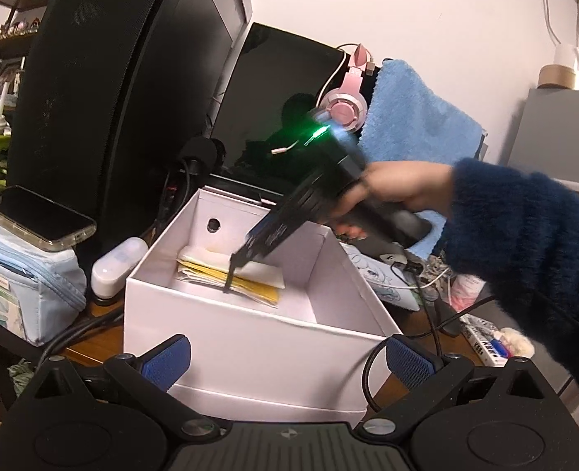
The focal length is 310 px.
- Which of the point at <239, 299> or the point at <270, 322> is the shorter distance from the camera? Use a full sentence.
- Between the point at <270, 322> and the point at <239, 299>, the nearer to the camera turns out to be the point at <270, 322>.
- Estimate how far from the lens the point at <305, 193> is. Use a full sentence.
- The distance from the camera to the point at <305, 193> is 11.6 inches.
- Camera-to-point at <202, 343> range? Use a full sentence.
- From the viewpoint of this photo, the point at <202, 343> is 7.5 inches away.
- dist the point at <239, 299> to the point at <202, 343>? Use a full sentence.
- The 3D distance between the point at <239, 299> and the point at <202, 343> comes to 8.4 inches.
